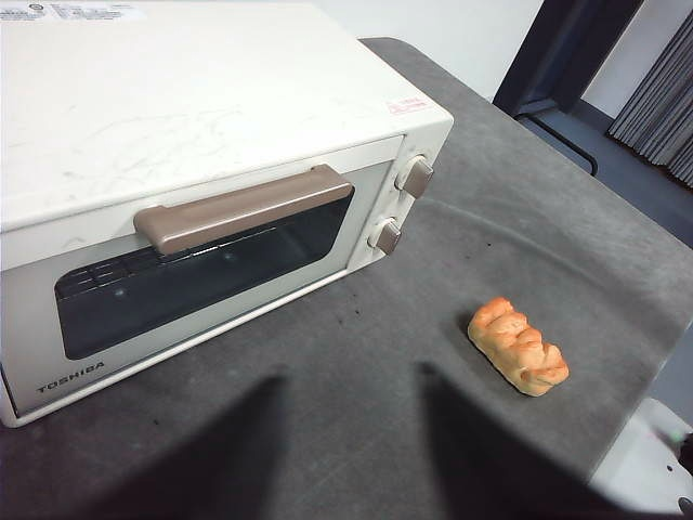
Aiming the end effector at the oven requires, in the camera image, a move up.
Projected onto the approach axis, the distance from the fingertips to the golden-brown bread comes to 0.333 m.
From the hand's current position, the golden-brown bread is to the right.
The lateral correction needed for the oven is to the left.
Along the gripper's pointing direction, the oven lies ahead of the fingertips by 0.179 m.
